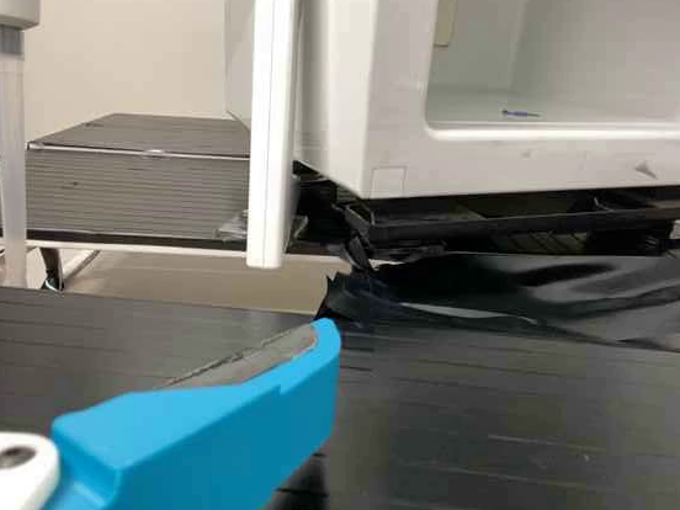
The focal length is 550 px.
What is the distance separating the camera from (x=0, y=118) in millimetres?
289

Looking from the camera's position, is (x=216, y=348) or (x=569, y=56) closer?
(x=216, y=348)

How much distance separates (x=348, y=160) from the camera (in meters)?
0.30

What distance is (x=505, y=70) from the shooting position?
59.7 cm

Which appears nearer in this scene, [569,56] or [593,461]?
[593,461]

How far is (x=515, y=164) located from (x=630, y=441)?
17.4 centimetres

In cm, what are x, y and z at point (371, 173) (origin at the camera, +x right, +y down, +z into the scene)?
(1.7, -4.3, 29.4)

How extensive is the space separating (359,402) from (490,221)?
0.17 metres

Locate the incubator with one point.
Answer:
(361, 100)

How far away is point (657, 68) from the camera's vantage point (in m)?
0.45

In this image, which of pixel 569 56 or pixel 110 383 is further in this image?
pixel 569 56

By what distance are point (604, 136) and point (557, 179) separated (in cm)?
3.9

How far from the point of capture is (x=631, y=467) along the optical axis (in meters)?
0.18

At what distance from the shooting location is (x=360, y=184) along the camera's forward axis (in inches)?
11.65

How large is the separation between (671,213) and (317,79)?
25.0cm

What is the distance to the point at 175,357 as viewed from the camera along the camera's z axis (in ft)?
0.76

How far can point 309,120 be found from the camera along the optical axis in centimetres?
33.7

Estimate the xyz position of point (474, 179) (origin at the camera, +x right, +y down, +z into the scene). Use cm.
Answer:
(7.6, -4.3, 31.6)
